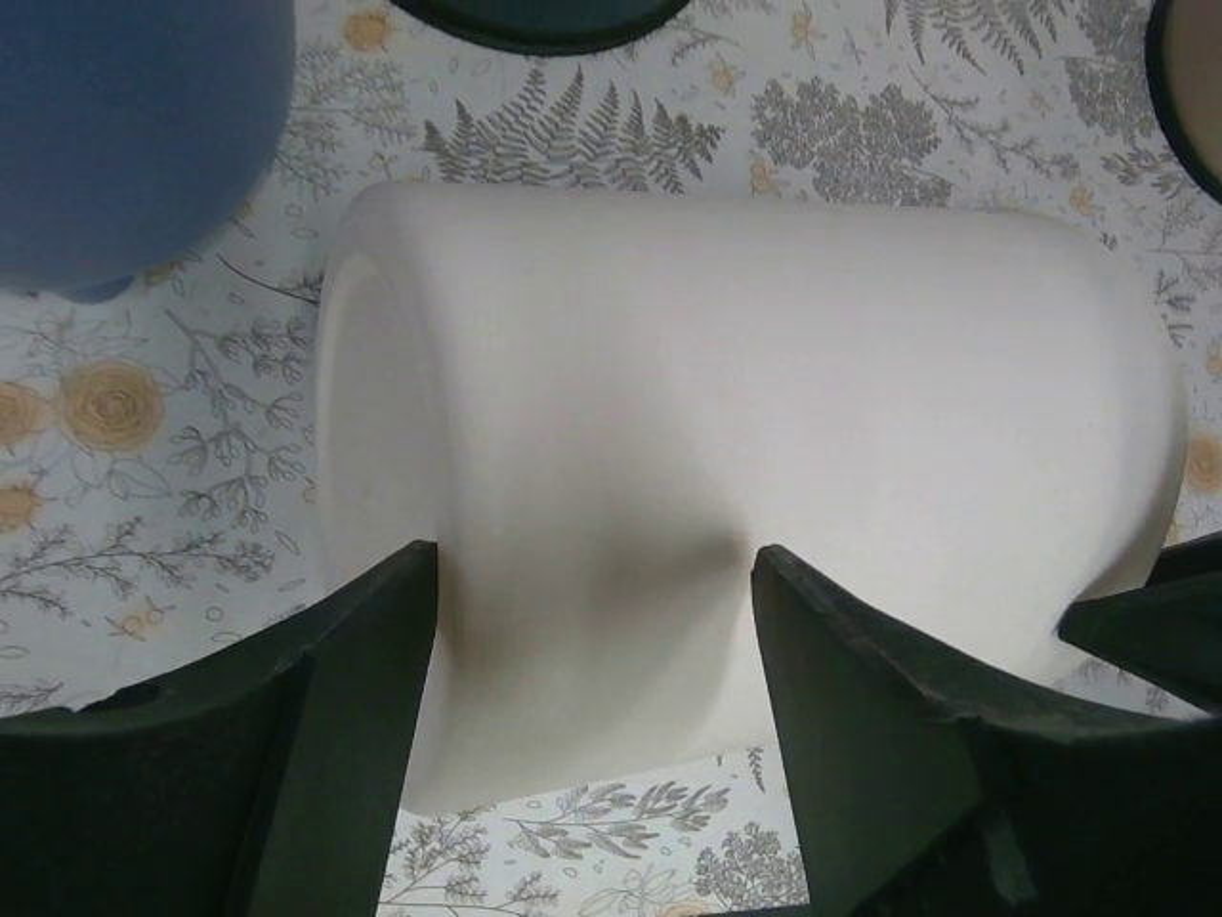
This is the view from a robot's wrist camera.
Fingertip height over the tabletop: 20.8 cm
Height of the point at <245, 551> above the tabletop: 0.0 cm
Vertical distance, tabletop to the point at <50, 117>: 14.8 cm
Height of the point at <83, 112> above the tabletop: 14.2 cm
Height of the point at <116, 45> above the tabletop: 15.6 cm
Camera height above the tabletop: 35.4 cm
